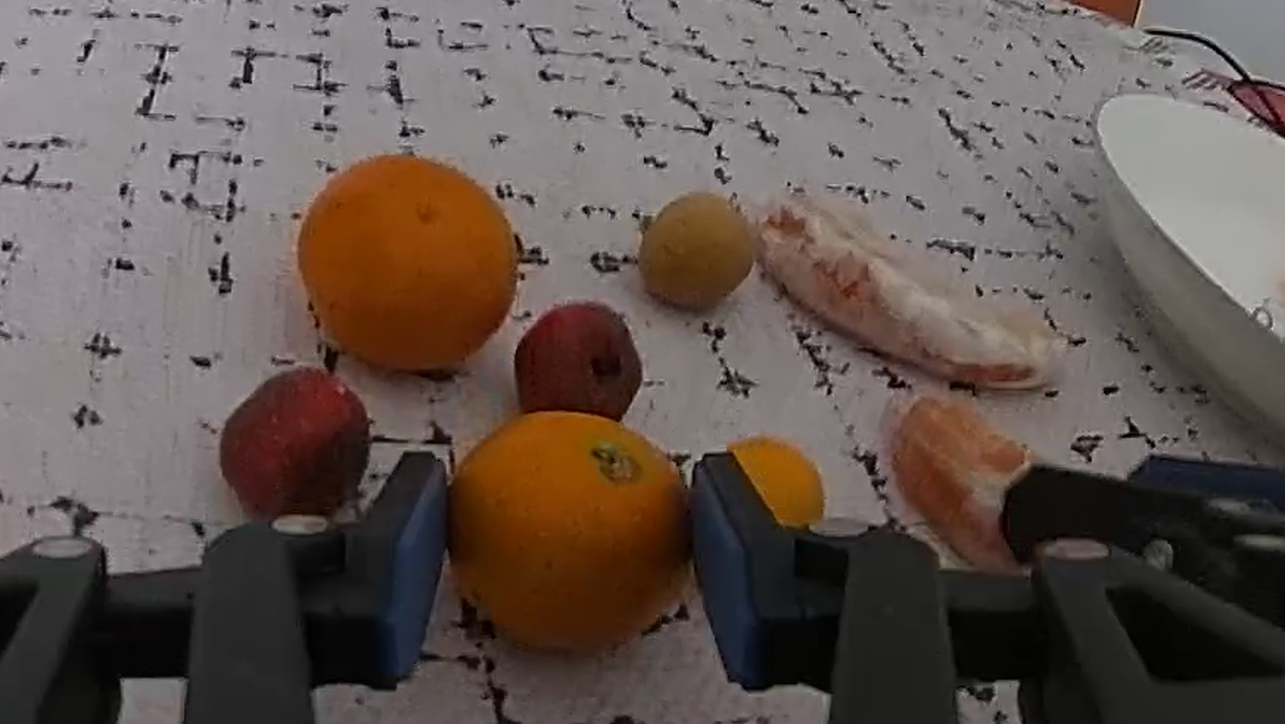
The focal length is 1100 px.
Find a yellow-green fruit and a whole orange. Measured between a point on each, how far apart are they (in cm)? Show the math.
Yellow-green fruit: at (696, 249), depth ≈ 24.5 cm
Whole orange: at (408, 255), depth ≈ 19.6 cm
Offset in the image plane ≈ 5.7 cm
Depth offset = 24.5 - 19.6 = 4.9 cm
Straight-line distance = sqrt(offset in the image plane^2 + depth offset^2) = sqrt(5.7^2 + 4.9^2) = 7.5 cm
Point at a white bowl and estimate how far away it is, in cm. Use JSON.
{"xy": [1219, 210], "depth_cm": 35.9}
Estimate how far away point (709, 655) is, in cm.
17.2
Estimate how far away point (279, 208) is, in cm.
23.9
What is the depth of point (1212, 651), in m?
0.075
